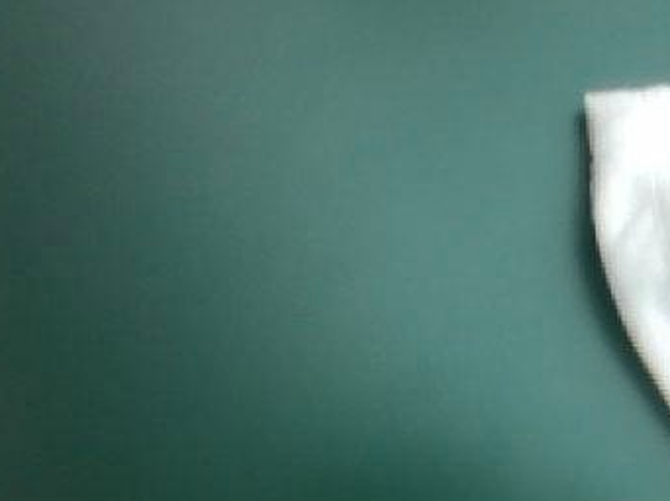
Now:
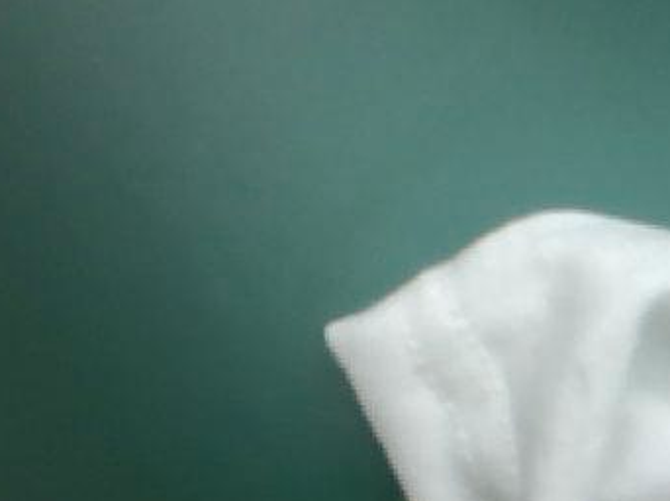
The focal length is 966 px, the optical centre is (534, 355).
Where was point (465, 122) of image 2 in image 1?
[657, 58]
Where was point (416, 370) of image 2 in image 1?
[619, 194]
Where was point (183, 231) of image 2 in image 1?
[485, 97]
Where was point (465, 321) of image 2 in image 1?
[650, 170]
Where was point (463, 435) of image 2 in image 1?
[642, 234]
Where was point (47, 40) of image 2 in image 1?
out of view
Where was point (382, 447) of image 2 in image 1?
[591, 237]
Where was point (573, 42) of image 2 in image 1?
out of view
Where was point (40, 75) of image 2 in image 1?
out of view
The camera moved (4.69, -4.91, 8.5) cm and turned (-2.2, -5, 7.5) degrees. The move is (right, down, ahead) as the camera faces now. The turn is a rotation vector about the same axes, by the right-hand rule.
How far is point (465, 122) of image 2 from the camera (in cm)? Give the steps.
Match in image 1: (657, 58)
Lens distortion: small
Corrected for the turn = (657, 58) rotated by (2.2, 5, -7.5) degrees = (702, -7)
Parallax in x = 702 − 465 = 237 px
Pixels from centre = 702 − 534 = 168 px
Depth = (focal length × move right − pixels from centre × move ahead) / parallax = (966 × 4.69 − 168 × 8.5) / 237 = (4530.54 − 1428) / 237 = 3102.54 / 237 = 13.1 cm
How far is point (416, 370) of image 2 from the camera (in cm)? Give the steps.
Match in image 1: (619, 194)
Lens distortion: small
Corrected for the turn = (619, 194) rotated by (2.2, 5, -7.5) degrees = (681, 138)
Parallax in x = 681 − 416 = 265 px
Pixels from centre = 681 − 534 = 147 px
Depth = (focal length × move right − pixels from centre × move ahead) / parallax = (966 × 4.69 − 147 × 8.5) / 265 = (4530.54 − 1249.5) / 265 = 3281.04 / 265 = 12.4 cm
